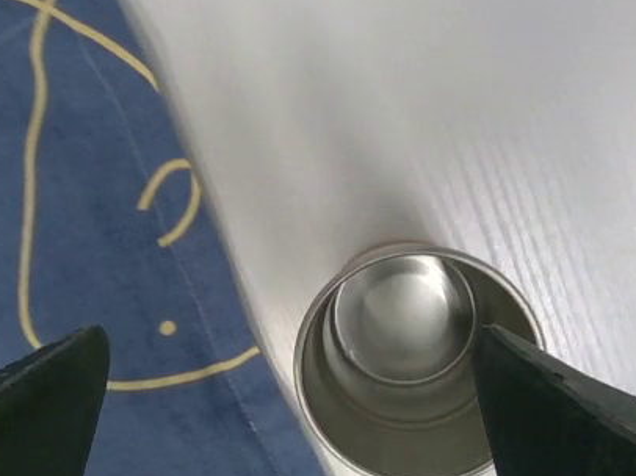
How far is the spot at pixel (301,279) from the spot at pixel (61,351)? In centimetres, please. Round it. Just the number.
16
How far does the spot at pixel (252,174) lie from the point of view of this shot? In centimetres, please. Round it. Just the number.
27
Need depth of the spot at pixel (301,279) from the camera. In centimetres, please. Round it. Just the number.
27
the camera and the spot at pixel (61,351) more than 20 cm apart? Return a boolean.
False
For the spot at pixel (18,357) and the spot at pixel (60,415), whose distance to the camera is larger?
spot at pixel (18,357)
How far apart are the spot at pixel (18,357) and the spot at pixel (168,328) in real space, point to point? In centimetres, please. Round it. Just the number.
8
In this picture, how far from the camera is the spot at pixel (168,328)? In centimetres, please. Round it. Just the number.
28
